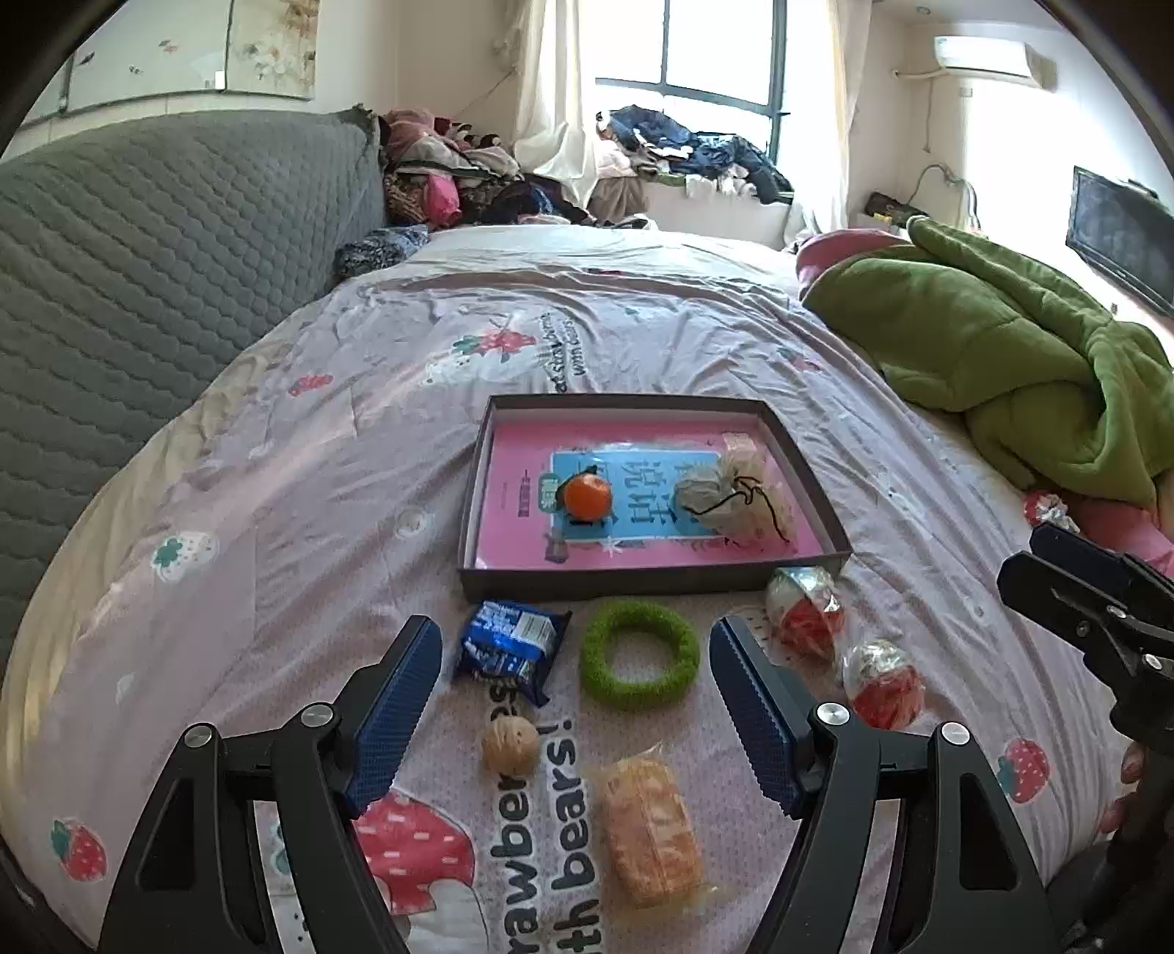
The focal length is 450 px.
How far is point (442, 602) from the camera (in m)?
0.30
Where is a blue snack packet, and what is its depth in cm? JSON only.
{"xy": [511, 643], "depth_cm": 26.2}
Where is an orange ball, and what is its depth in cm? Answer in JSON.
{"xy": [585, 494], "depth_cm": 35.5}
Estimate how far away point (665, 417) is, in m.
0.48
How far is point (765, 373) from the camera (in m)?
0.58
